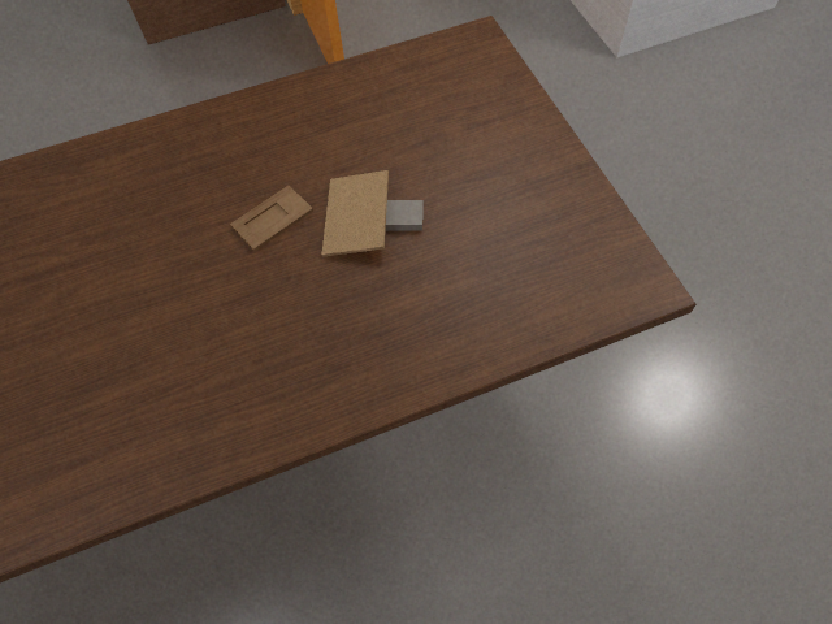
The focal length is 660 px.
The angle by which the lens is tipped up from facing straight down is 29°.
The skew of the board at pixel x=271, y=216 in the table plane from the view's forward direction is 52°.
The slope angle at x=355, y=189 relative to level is 13°.
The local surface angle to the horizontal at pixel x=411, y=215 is 0°.
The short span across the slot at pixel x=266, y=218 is 3 centimetres.
